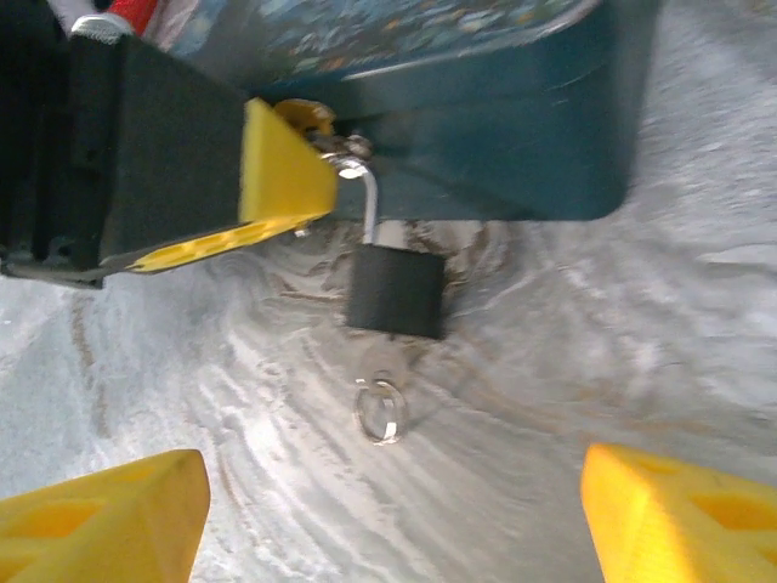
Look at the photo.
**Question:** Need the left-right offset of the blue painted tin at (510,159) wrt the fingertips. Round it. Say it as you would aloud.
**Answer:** Three centimetres to the right

